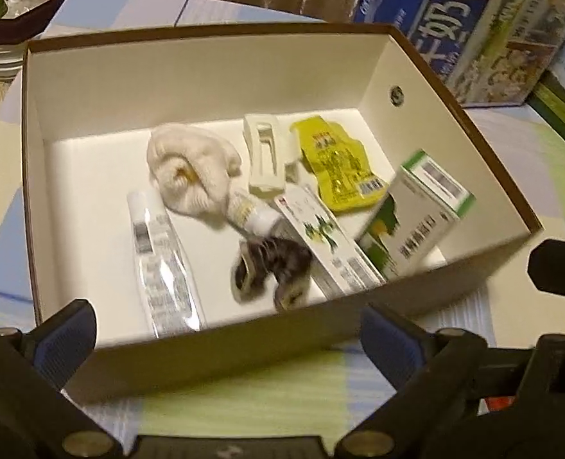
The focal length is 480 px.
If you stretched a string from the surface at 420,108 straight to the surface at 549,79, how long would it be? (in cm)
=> 32.5
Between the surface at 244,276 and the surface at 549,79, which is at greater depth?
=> surface at 549,79
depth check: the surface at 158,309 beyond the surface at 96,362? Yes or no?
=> yes
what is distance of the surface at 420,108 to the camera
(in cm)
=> 43.0
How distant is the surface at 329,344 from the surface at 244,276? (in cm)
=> 8.3
